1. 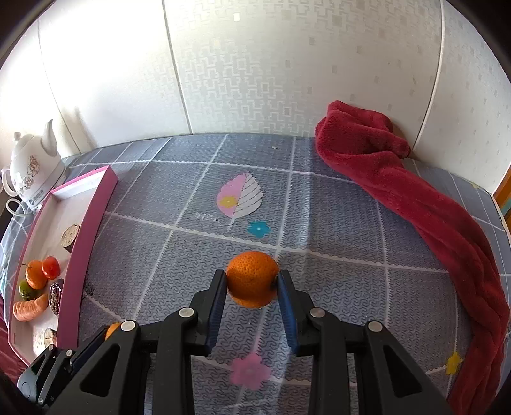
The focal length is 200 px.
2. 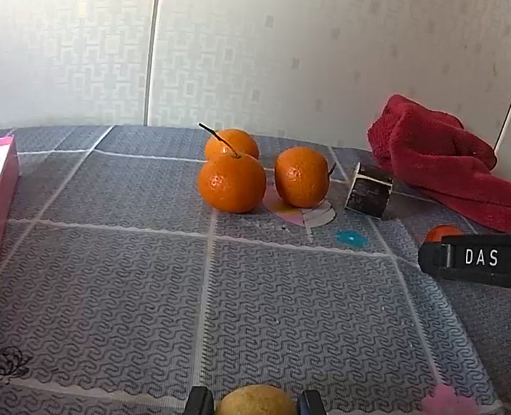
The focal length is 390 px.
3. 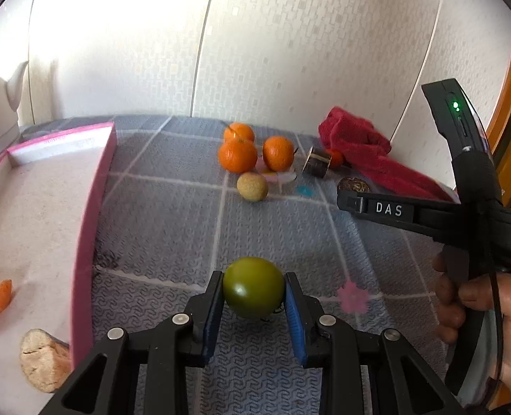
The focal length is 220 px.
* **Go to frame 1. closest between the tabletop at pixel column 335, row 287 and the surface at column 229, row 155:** The tabletop at pixel column 335, row 287
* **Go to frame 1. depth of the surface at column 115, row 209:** 0.21 metres
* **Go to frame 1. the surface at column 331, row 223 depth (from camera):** 0.18 metres
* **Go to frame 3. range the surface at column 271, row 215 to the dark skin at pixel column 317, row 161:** 0.10 metres
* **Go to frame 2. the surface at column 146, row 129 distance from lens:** 0.35 metres
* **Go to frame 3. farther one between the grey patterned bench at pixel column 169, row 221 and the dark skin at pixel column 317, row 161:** The dark skin
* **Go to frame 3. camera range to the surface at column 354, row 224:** 0.21 metres
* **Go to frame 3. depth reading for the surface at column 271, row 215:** 0.19 metres
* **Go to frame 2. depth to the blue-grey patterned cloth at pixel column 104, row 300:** 0.16 metres
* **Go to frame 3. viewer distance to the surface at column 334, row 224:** 0.20 metres
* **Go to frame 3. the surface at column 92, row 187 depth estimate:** 0.13 metres
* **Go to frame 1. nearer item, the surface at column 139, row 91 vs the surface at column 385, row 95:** The surface at column 385, row 95
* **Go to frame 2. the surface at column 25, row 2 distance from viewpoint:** 0.30 metres
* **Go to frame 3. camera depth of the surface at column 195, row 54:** 0.27 metres
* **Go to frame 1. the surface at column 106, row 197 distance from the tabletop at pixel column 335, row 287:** 0.30 metres
